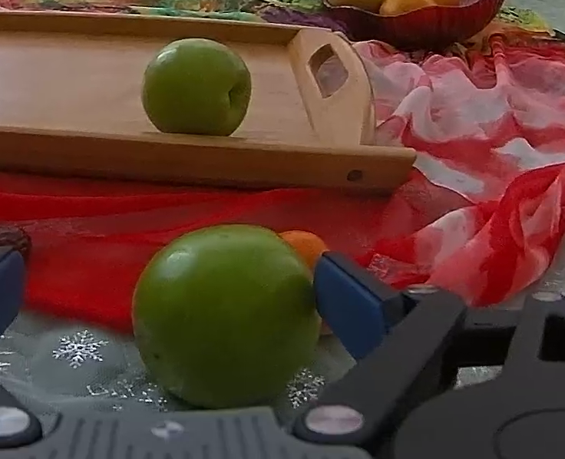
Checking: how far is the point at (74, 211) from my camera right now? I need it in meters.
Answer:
About 0.240 m from the camera.
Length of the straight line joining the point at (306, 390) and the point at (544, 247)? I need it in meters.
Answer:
approx 0.138 m
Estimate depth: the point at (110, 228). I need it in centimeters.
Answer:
Depth: 23.7 cm.
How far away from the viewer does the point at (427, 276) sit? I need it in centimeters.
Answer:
Roughly 21.8 cm from the viewpoint.
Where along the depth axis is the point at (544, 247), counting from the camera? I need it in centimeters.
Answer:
Estimated at 23.9 cm.
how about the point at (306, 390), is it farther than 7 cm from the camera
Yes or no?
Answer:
Yes
